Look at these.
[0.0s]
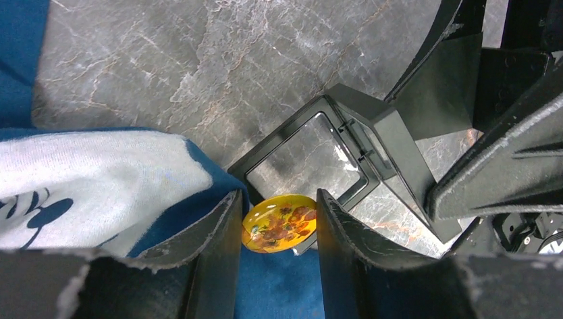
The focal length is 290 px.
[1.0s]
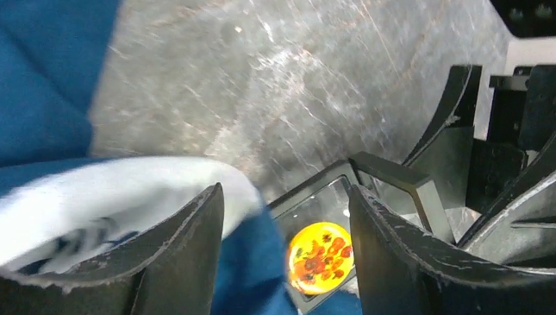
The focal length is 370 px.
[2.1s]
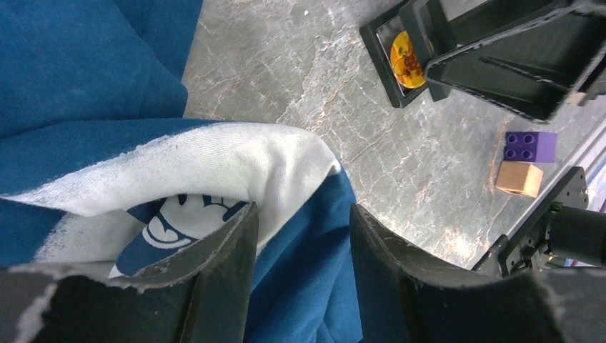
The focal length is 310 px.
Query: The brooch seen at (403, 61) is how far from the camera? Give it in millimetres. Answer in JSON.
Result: {"estimate_mm": 233}
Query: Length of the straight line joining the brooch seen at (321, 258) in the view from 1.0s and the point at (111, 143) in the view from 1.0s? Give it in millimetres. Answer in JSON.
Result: {"estimate_mm": 129}
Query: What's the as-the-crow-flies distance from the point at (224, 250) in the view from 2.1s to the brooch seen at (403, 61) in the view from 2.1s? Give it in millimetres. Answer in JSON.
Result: {"estimate_mm": 204}
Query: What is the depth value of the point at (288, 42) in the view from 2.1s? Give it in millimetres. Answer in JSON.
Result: {"estimate_mm": 203}
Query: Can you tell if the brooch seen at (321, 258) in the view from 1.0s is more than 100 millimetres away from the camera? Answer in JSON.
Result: {"estimate": true}
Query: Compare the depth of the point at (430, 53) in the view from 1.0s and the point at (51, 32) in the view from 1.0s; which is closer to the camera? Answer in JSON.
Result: {"estimate": "point at (51, 32) in the view from 1.0s"}
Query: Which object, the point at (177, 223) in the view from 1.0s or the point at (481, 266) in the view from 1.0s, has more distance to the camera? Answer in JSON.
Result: {"estimate": "point at (177, 223) in the view from 1.0s"}
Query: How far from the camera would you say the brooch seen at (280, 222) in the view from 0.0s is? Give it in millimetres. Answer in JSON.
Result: {"estimate_mm": 140}
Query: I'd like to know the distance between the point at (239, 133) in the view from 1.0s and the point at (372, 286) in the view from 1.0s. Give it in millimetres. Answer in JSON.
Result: {"estimate_mm": 141}
